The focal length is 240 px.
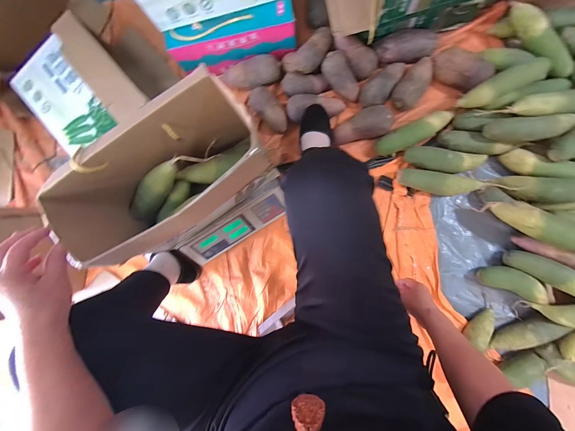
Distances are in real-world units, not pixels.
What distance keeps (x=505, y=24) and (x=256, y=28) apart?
658 mm

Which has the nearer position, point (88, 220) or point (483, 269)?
point (88, 220)

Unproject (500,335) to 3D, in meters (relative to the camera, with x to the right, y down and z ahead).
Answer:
(0.576, 0.323, 0.655)

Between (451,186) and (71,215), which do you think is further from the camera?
(451,186)

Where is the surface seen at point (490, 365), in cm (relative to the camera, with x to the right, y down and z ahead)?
(29.2, 21.6, 34.8)

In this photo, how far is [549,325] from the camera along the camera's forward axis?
60.2 cm

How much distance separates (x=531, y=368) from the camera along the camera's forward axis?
2.016 feet

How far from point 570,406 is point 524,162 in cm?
65.4

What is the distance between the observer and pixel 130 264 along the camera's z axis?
813 mm

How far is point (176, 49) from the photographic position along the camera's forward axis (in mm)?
637

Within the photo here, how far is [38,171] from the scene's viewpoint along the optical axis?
0.82 meters

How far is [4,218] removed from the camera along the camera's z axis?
22.83 inches

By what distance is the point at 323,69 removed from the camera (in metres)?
0.65

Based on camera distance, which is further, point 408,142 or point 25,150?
point 25,150

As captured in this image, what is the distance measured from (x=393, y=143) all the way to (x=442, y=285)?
41.6cm

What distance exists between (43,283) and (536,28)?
110.3cm

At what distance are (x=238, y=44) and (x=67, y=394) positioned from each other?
2.492 ft

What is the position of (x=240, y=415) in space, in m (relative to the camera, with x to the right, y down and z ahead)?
(-0.063, 0.267, 0.324)

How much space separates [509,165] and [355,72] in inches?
18.79

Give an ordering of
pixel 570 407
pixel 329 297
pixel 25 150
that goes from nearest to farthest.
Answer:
pixel 329 297
pixel 570 407
pixel 25 150

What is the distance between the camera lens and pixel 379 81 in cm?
63.6

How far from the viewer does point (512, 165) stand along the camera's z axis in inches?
25.03

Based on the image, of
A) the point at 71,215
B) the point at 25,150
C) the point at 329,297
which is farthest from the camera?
the point at 25,150
